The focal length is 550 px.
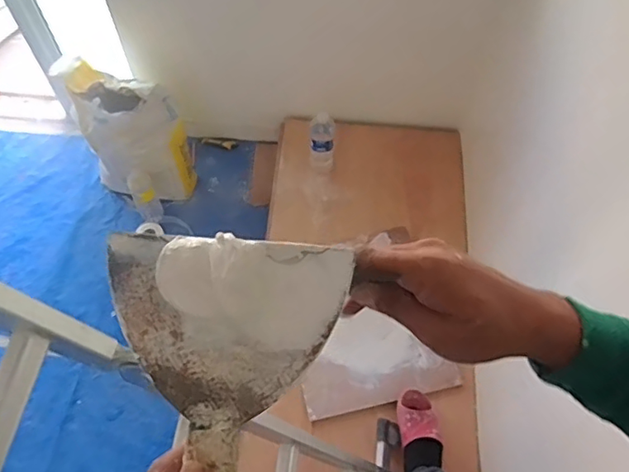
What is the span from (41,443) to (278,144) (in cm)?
116.7

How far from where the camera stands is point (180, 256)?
31.5 centimetres

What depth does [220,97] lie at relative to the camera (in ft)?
6.419

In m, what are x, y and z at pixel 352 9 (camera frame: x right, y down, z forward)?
(0.115, -0.685, 1.673)

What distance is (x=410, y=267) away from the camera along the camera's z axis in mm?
352

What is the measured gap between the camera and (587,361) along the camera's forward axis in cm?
36.7

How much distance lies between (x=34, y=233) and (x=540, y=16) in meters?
1.716

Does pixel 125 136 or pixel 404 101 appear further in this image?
pixel 404 101

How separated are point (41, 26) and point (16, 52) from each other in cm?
68.5

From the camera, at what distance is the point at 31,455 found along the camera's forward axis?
1.554 meters

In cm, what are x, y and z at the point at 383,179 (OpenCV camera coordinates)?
(21.9, -17.7, 174.8)

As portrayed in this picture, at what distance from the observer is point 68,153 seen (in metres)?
2.123

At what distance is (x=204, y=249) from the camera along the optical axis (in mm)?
314

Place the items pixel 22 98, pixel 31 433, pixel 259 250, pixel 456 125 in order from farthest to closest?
1. pixel 22 98
2. pixel 456 125
3. pixel 31 433
4. pixel 259 250

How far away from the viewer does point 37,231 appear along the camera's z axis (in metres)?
1.917

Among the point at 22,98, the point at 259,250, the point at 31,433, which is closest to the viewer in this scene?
the point at 259,250

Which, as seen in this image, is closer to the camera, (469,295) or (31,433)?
(469,295)

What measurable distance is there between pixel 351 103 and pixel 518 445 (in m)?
1.198

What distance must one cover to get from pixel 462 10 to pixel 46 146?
5.199 feet

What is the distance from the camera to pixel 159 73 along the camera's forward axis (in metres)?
1.874

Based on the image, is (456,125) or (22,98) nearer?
(456,125)

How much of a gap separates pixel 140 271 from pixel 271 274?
0.079 m

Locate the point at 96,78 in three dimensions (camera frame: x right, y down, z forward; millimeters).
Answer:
(-659, -477, 1667)
